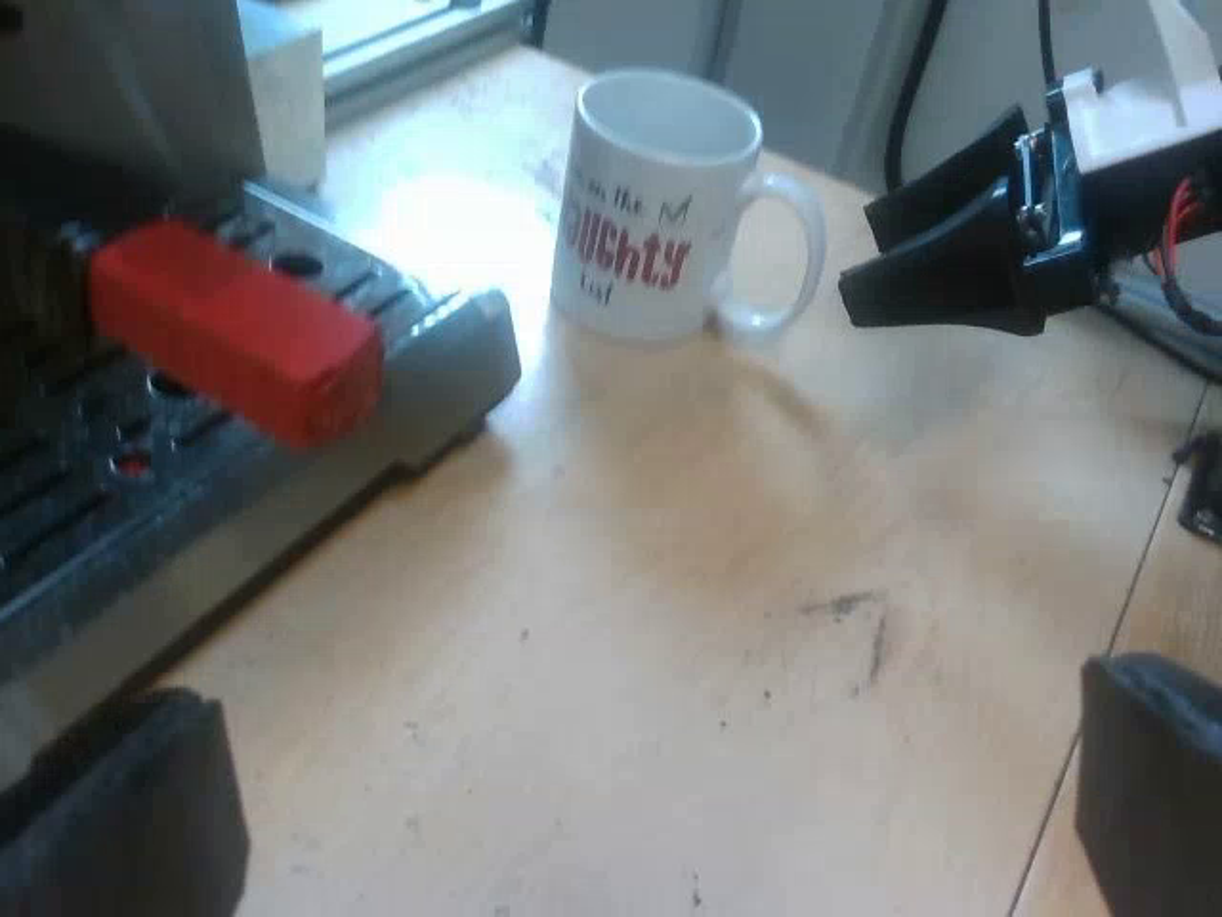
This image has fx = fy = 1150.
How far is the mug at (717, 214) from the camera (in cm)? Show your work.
Physical span ≈ 11.4 cm
Endpoints: (563, 193), (824, 229)
Apparent span = √((824 − 563)² + (229 − 193)²) = 263 px
Distance = focal length × physical span / apparent span = 1150 × 11.4 / 263 = 49.8 cm
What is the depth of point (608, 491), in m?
0.451
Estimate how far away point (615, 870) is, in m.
0.336
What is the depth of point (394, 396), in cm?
40.1
